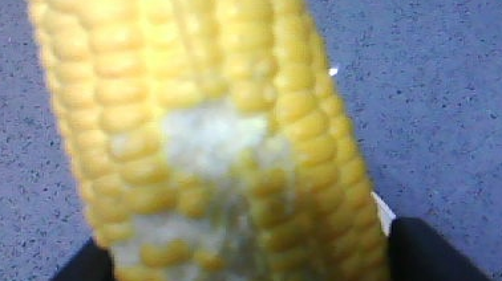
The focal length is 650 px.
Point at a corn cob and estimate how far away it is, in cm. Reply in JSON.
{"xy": [203, 126], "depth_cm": 9.1}
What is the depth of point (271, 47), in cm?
9.4
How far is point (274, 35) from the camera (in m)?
0.10
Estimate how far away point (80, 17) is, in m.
0.09
